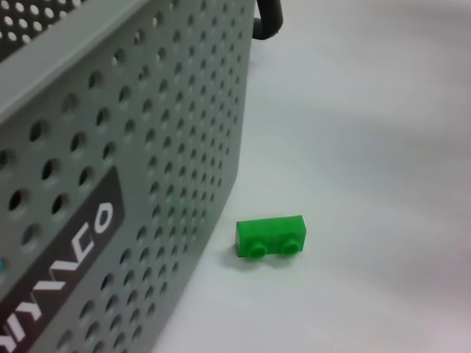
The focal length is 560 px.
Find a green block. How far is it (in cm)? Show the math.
Location: (279, 236)
Edges: (236, 241), (305, 234)
Apparent size = √((305 − 236)² + (241 − 234)²) = 69 px
Physical size ≈ 3.2 cm
Depth = focal length × physical size / apparent size = 560 × 3.2 / 69 = 26.0 cm
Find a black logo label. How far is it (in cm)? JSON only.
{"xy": [5, 337], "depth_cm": 12.3}
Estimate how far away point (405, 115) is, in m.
0.35
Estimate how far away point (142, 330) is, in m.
0.20
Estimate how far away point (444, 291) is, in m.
0.25
